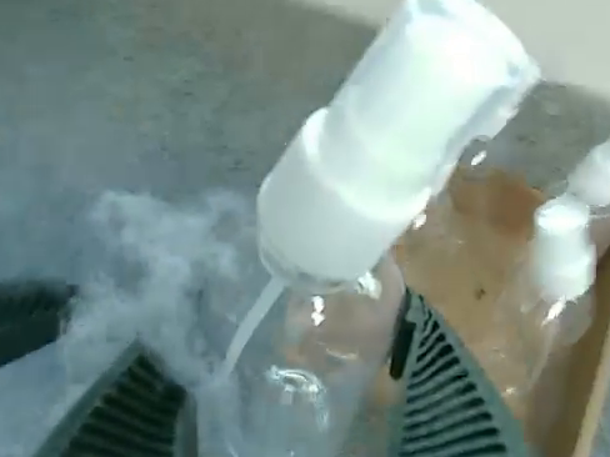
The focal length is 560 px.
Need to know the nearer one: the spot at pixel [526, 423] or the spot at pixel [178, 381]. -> spot at pixel [178, 381]
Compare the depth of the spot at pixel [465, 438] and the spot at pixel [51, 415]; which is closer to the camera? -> spot at pixel [465, 438]
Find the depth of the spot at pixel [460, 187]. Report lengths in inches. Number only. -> 14.3
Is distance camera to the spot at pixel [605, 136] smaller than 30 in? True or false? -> true
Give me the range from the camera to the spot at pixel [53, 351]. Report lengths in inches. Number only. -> 13.5
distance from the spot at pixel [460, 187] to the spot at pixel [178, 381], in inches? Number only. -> 11.5
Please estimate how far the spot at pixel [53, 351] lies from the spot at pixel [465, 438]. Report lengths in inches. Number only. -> 12.4
